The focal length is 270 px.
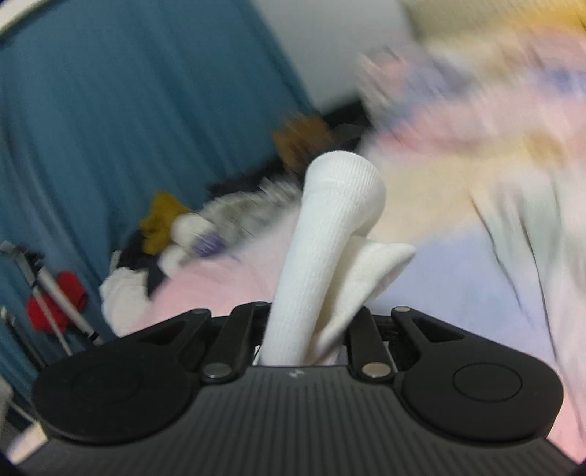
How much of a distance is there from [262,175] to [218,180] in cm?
22.5

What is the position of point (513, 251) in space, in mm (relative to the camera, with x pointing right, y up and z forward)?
(203, -23, 200)

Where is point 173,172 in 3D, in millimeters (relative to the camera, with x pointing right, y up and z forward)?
(-620, 269, 1219)

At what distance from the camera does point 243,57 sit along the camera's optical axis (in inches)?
50.93

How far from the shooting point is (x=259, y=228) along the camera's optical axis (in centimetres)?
83.7

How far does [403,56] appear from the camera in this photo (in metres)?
0.60

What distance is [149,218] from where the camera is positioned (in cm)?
95.8

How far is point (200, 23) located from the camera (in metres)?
1.13

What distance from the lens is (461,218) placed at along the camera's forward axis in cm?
27.3

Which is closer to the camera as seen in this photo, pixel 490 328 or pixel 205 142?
pixel 490 328

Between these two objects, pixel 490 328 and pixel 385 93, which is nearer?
pixel 490 328

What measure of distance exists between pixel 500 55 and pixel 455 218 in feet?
1.89

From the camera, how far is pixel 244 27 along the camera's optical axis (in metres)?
1.26

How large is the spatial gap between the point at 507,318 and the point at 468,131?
0.38 m

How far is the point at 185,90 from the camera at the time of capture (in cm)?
117.9

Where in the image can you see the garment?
[330, 234]

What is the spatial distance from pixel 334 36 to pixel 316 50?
0.16m

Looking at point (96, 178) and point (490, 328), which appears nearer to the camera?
point (490, 328)
